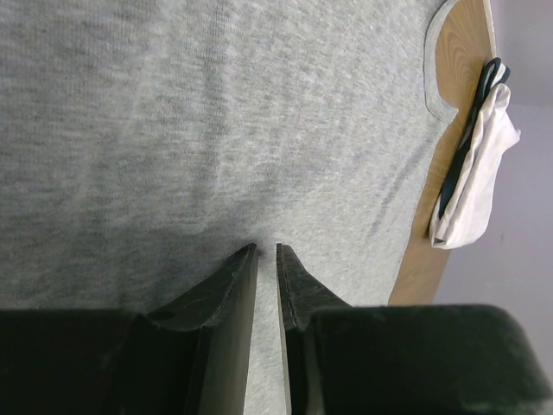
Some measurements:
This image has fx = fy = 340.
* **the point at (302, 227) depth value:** 181 mm
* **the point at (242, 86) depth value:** 117 mm
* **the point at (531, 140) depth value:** 637 mm
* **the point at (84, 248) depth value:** 89 mm
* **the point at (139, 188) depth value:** 97 mm
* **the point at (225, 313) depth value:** 74 mm
